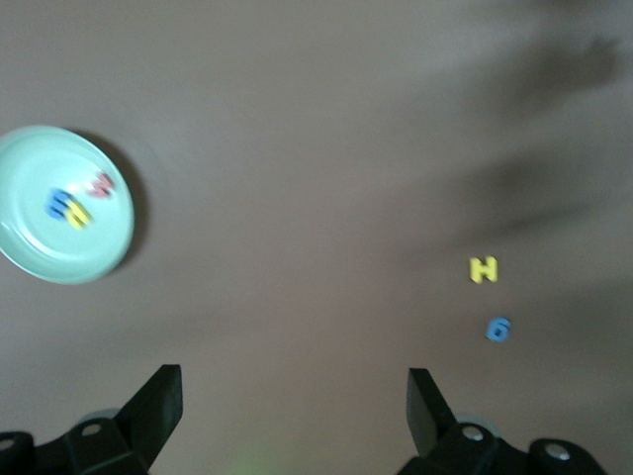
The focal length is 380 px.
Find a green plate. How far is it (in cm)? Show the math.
Pixel: (66, 210)
Opposite edges: (66, 131), (66, 283)
Apparent span = 283 - 131 = 152 px
Real span ≈ 19.8 cm
Depth = focal length × real span / apparent span = 380 × 19.8 / 152 = 49.5 cm
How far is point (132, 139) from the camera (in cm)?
48.9
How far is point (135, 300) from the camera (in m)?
0.54
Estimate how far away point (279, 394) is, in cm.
56.3
